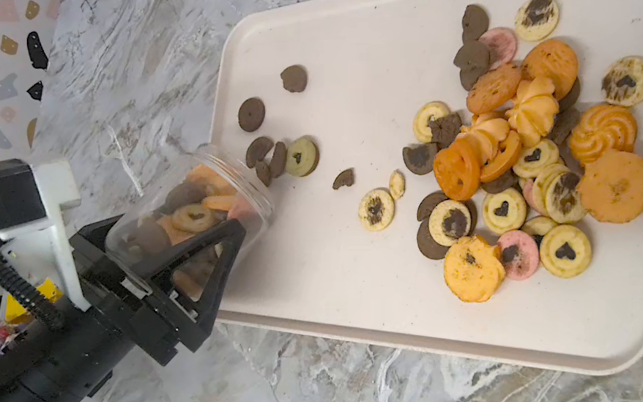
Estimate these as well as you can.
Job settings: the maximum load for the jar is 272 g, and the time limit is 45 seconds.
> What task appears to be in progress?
Transferring cookies between a jar and a tray
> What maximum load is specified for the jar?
The maximum load specified for the jar is 272 g.
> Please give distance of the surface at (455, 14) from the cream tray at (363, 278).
Approximately 20.3 cm.
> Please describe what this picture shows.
A black gripper is beside a transparent jar of assorted cookies lying on its side, with more cookies spread on a pale tray on a marbled surface.
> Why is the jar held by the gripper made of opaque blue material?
The jar is not opaque blue; it is transparent, and its contents are visible.
